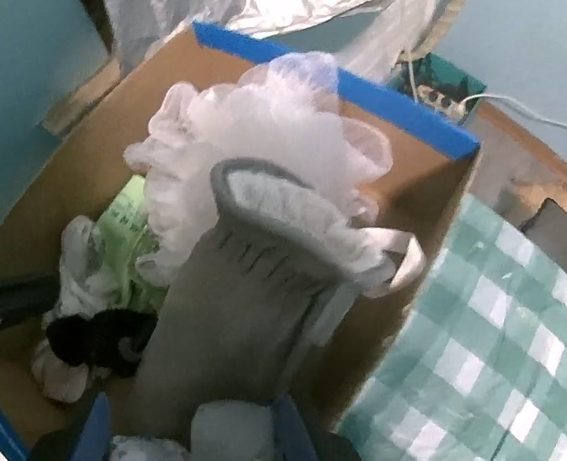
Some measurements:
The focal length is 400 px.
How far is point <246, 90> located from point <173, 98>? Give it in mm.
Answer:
58
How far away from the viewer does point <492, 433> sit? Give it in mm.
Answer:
242
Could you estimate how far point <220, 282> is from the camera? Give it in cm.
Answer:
16.7
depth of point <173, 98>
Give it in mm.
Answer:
244
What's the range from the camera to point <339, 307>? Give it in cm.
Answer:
15.1
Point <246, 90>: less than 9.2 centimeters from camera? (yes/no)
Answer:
no
